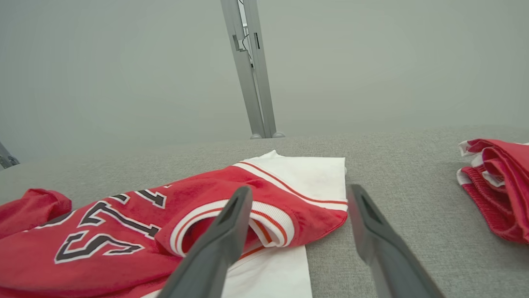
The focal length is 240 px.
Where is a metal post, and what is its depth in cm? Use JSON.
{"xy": [247, 74], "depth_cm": 62.6}
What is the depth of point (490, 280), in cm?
17.0
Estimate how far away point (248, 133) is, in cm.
72.5
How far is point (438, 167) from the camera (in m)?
0.285
